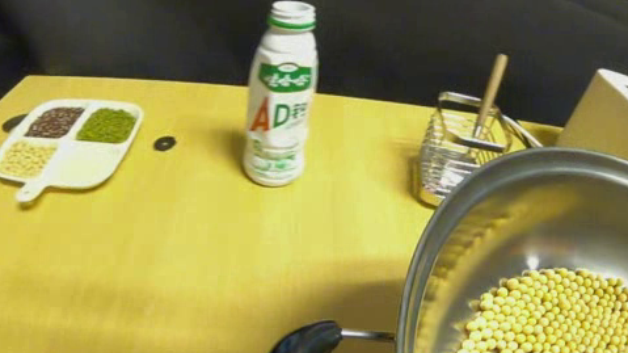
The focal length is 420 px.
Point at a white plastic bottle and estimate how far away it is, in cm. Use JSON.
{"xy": [287, 57], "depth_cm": 34.3}
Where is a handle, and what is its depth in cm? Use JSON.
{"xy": [497, 70], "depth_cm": 44.9}
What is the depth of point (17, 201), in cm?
33.3
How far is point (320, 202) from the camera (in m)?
0.43
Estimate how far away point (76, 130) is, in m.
0.42
